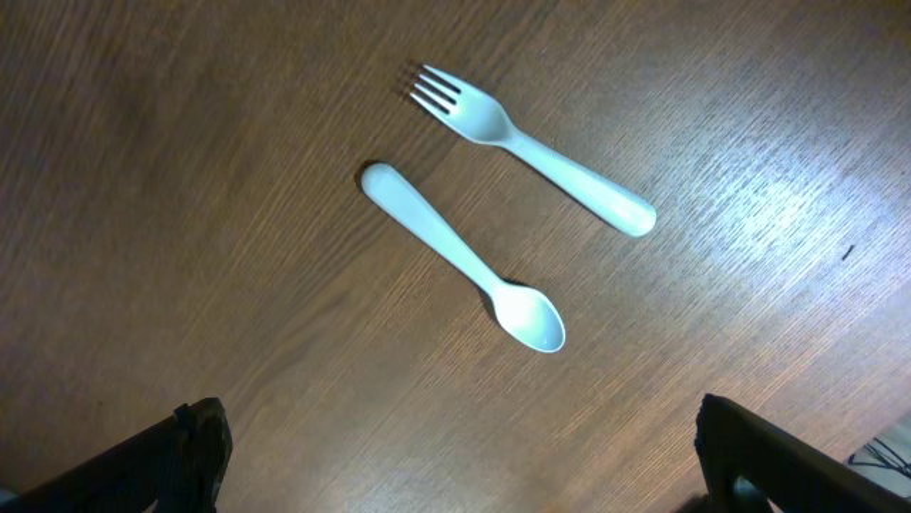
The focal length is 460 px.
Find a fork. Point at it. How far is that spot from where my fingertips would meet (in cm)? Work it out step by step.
Where the fingertips would meet: pixel (450, 424), depth ≈ 9.5 cm
Fork: pixel (453, 100), depth ≈ 25.0 cm
Ahead = object depth - fingertip depth = 25.0 - 9.5 = 15.5 cm
Right of the fingertips ≈ 0.1 cm
Down from the fingertips ≈ -11.8 cm
Distance = √(ahead² + right² + down²) = √(15.5² + 0.1² + (-11.8)²) = 19.5 cm
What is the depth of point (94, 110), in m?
0.253
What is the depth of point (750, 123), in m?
0.262
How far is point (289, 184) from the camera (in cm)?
26.9
